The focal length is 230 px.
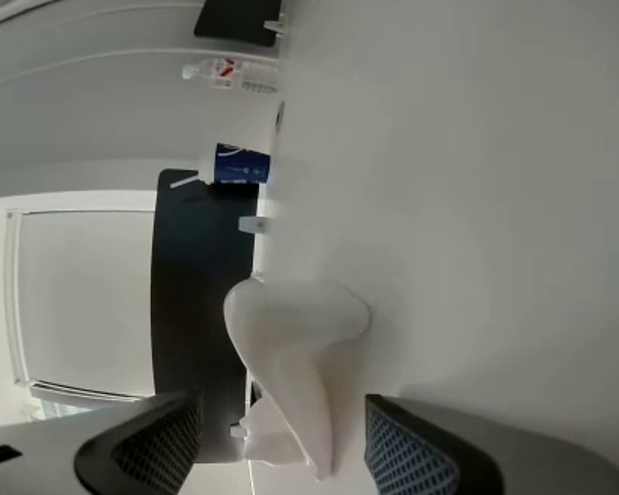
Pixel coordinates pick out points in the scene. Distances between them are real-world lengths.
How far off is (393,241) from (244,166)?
385 millimetres

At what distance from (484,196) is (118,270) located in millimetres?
886

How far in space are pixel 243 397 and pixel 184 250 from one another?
1.314 feet

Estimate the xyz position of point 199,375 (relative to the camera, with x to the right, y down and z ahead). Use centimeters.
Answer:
(-26.2, 30.6, 45.3)

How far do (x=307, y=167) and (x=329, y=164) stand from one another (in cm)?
5.7

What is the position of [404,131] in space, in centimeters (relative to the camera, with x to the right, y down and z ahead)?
(5.1, -6.2, 11.5)

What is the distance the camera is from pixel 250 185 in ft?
1.72

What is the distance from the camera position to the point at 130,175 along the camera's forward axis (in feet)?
1.61

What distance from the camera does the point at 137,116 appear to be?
530 mm

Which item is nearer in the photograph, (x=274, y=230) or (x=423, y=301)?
(x=423, y=301)

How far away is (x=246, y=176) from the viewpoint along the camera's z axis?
1.441ft

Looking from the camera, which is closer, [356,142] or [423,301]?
[423,301]

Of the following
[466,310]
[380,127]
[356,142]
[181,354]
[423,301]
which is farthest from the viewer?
[181,354]

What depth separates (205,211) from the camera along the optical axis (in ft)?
1.59

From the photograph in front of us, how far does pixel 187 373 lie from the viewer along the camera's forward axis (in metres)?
0.44

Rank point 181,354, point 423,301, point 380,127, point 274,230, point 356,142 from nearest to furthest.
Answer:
point 423,301 → point 380,127 → point 356,142 → point 274,230 → point 181,354

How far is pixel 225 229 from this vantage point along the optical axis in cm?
49.8

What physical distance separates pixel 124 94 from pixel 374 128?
2.705 ft

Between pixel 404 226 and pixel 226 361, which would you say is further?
pixel 226 361

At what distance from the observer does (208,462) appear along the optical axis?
0.43 metres

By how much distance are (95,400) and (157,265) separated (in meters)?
0.72

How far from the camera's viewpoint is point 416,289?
100 mm

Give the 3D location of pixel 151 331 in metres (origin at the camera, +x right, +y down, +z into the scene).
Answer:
(-0.362, 0.188, 0.423)
